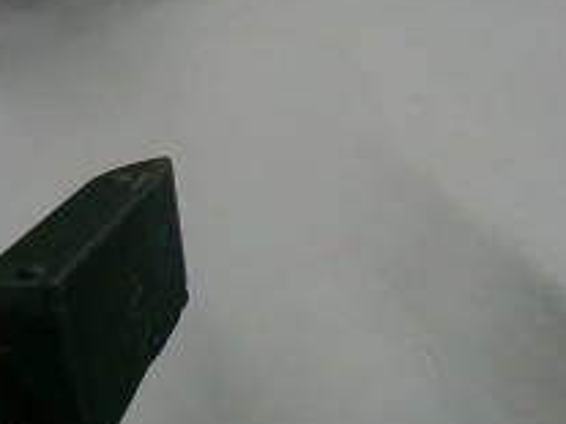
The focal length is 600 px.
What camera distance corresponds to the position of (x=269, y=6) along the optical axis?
0.690ft

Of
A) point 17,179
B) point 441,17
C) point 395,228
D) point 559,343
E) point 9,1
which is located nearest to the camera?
point 559,343

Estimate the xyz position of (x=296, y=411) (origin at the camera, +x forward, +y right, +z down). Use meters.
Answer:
(0.141, 0.004, 0.047)

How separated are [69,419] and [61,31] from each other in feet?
0.690

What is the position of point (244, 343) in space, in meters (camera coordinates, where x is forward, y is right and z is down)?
(0.155, -0.009, 0.033)

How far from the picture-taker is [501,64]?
0.532 feet

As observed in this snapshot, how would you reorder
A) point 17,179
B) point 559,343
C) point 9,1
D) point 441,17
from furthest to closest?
point 9,1, point 17,179, point 441,17, point 559,343

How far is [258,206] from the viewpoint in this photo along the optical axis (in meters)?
0.173

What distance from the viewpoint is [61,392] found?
73 mm

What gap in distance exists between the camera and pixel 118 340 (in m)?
0.082

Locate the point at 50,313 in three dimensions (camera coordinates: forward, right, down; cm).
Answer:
(6.9, -2.5, 1.1)

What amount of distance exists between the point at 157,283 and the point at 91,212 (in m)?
0.015

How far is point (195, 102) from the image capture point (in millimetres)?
202

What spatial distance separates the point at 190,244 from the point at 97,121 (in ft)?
0.225

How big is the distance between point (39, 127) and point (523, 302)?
0.179 meters

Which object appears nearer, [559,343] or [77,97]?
[559,343]

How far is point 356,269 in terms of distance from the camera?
15.1 cm

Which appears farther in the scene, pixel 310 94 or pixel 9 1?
pixel 9 1

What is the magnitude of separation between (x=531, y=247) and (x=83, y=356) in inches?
4.05

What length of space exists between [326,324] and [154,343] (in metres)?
0.066

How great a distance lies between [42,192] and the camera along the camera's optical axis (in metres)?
0.210

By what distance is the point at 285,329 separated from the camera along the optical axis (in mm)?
152

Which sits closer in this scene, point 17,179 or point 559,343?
point 559,343
